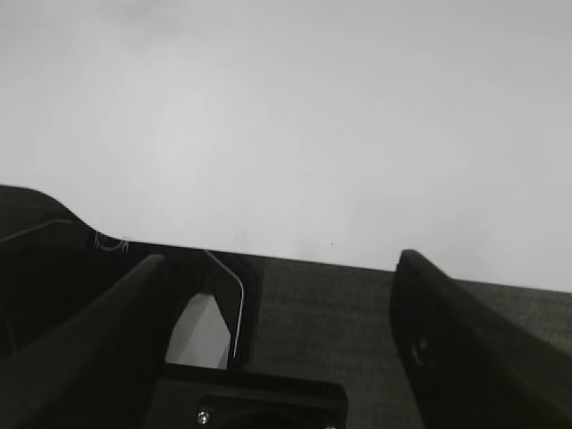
### Could you estimate how far the spot at (401, 155) is from the camera?
(A) 29.5cm
(B) 16.5cm
(A) 29.5cm

### Could you estimate how far the spot at (523, 276) is from the camera?
(A) 28.0cm
(B) 13.2cm
(A) 28.0cm

### Could you estimate how far the spot at (371, 168) is from the camera?
(A) 141.7cm
(B) 29.5cm
(C) 64.6cm
(D) 13.4cm
(B) 29.5cm

### Could you estimate how far the spot at (44, 141) is from the camera?
(A) 30.6cm
(B) 15.2cm
(A) 30.6cm

### Could you estimate how far the spot at (495, 17) is from the camera?
(A) 30.3cm
(B) 17.1cm
(A) 30.3cm

### Could you estimate how far the spot at (428, 315) is from the camera?
(A) 16.9cm
(B) 9.6cm
(B) 9.6cm

